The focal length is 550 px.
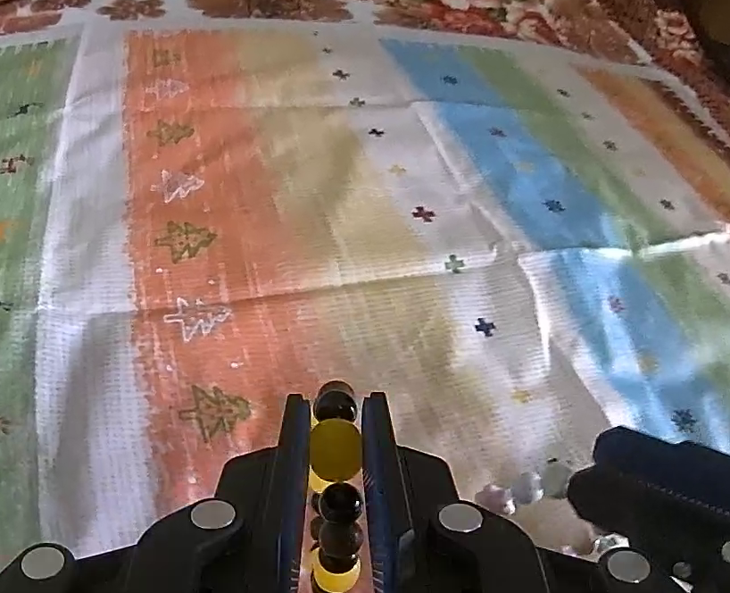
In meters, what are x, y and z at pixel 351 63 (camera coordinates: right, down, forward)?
(-0.014, -0.273, 0.604)

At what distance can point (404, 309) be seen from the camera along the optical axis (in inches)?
15.04

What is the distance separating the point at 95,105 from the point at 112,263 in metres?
0.208

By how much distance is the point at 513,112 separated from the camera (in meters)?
0.621

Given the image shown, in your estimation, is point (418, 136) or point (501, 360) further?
point (418, 136)

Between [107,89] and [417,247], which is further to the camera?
[107,89]

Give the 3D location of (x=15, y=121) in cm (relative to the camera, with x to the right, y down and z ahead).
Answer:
(-32.5, -16.2, 41.8)

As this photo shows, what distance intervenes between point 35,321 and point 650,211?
597 millimetres

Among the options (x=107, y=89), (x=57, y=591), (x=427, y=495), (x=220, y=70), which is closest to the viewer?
(x=57, y=591)

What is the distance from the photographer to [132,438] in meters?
0.277

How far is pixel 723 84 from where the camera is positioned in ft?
3.041

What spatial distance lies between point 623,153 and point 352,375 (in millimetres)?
508

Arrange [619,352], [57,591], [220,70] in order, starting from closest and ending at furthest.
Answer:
[57,591], [619,352], [220,70]

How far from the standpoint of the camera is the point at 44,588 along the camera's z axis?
0.194 feet

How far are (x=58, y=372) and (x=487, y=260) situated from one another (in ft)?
1.056

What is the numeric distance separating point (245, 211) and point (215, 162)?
6.5 centimetres

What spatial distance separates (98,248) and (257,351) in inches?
5.53

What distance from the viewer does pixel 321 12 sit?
69.5cm

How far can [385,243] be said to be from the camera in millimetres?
416

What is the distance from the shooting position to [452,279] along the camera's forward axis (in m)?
0.410

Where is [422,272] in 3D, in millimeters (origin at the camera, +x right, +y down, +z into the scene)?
(43, -18, 408)

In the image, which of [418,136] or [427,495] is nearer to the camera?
[427,495]

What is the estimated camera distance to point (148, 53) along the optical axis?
0.530m
